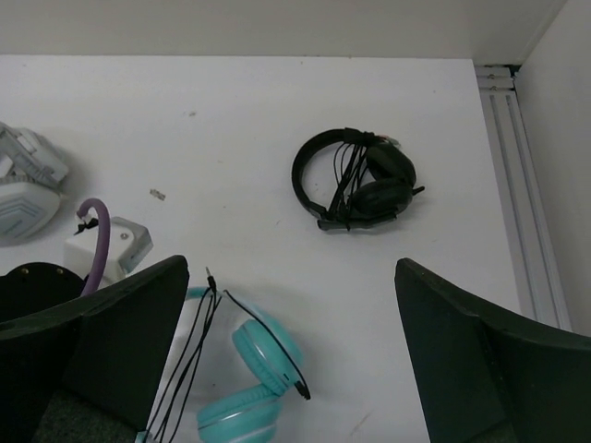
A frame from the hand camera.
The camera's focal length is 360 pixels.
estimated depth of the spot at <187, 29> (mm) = 657
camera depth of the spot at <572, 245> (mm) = 544
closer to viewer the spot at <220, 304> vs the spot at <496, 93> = spot at <220, 304>
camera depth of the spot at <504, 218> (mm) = 568
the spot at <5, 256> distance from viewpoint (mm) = 553
